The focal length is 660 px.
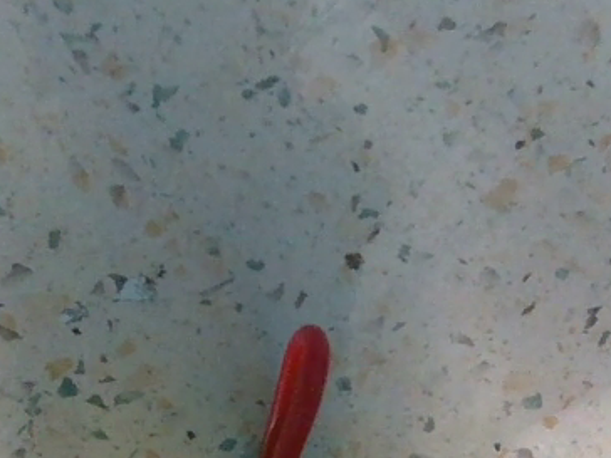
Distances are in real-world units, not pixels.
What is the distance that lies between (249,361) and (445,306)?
0.027 meters

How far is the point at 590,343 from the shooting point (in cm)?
9.5

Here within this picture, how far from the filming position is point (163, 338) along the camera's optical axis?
82 mm

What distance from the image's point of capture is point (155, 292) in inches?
3.14

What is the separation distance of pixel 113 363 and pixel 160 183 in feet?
0.079

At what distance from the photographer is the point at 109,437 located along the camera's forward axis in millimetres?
84

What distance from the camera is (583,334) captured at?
9.4cm

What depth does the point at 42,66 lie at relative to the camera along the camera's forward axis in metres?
0.071

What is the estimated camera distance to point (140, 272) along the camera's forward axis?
3.11 inches

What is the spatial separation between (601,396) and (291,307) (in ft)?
0.162

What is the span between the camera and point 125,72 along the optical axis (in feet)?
0.239

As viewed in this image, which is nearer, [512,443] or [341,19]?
[341,19]

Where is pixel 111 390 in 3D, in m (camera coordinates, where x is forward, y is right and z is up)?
(0.082, -0.025, -0.021)

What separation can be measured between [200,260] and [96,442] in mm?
29

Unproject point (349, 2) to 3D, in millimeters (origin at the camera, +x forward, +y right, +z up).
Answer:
(76, 5, 25)

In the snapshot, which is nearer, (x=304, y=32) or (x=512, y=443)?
(x=304, y=32)

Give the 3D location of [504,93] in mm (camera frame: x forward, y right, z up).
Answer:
(82, 24, 16)

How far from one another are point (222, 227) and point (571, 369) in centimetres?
5.5

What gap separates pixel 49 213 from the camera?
7.5cm

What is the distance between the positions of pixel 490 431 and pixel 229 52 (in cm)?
6.4
